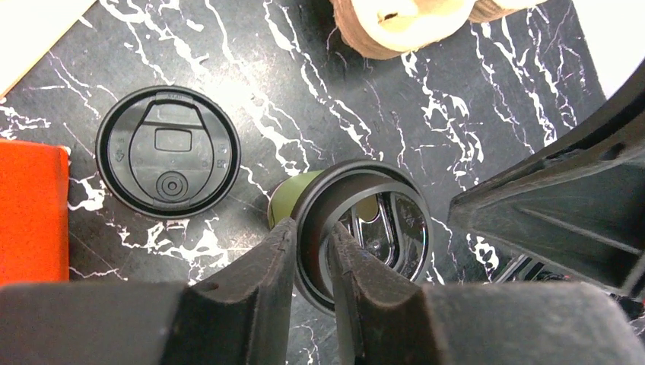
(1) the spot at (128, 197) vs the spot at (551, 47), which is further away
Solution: the spot at (551, 47)
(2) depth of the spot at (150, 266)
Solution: 0.241 m
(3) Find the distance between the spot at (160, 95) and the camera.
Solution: 0.196 m
